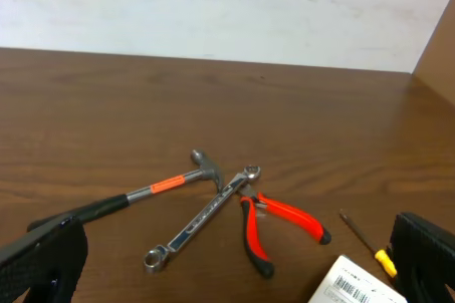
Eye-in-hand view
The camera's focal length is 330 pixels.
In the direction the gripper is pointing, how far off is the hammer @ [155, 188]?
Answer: 191 mm
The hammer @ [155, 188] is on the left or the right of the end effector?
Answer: left
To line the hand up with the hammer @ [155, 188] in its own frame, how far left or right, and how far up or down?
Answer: 77 mm left; 122 mm down
